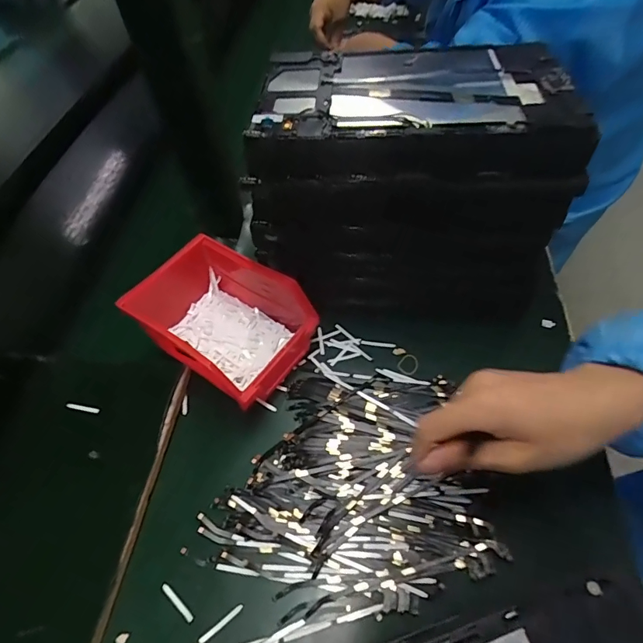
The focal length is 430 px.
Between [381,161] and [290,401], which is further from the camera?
[290,401]

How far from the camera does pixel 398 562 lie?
0.986 feet

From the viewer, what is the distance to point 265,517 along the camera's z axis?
1.055 feet

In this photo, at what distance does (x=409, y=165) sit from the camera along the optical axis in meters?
0.307

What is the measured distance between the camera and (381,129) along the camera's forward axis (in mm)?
302

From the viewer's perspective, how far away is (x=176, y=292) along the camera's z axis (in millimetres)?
428

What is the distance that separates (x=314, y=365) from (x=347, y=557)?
162 mm

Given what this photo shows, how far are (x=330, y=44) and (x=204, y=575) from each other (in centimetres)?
83.1

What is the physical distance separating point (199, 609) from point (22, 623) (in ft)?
0.379

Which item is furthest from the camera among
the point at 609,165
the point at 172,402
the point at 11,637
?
the point at 609,165

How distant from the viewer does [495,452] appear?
0.258 meters

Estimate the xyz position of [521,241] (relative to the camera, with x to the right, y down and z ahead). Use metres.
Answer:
(0.159, -0.064, 0.344)

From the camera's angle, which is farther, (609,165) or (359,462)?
(609,165)

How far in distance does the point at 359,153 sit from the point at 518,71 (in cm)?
15.4

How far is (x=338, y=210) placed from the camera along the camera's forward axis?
342 millimetres

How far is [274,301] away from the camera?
1.332 feet

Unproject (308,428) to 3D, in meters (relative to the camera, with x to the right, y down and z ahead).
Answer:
(-0.011, 0.090, 0.362)

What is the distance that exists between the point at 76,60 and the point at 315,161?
4.130 feet

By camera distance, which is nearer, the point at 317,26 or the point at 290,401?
the point at 290,401

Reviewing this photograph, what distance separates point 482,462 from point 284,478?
0.153 m

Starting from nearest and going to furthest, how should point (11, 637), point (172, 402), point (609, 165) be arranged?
point (11, 637) < point (172, 402) < point (609, 165)

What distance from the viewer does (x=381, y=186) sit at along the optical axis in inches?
12.54

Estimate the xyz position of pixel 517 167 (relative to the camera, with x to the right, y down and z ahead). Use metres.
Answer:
(0.138, -0.108, 0.304)
